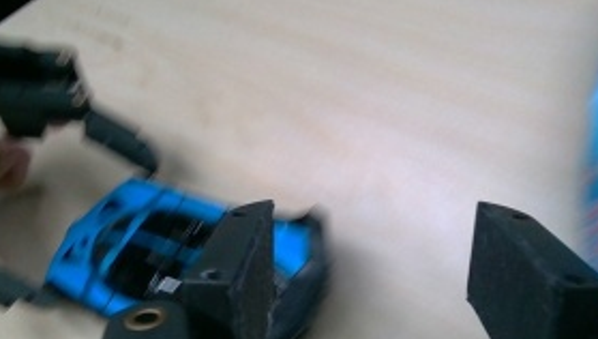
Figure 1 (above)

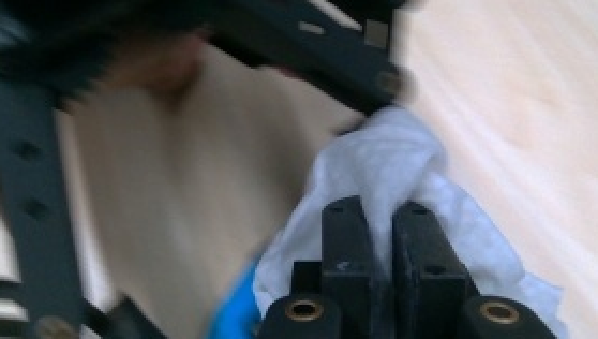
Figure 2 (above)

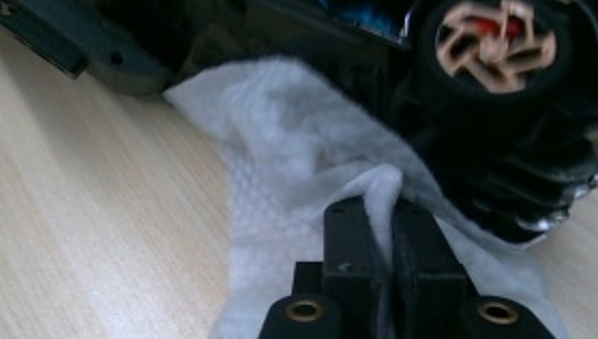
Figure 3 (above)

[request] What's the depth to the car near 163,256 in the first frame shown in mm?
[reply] 199 millimetres.
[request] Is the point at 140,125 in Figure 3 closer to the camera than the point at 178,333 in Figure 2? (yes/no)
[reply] No.
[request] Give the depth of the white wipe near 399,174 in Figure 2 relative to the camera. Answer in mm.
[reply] 105 millimetres.
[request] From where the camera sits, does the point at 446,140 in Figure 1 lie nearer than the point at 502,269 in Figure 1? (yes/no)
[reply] No.
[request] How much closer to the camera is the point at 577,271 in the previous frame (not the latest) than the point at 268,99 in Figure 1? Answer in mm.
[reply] 150 millimetres.
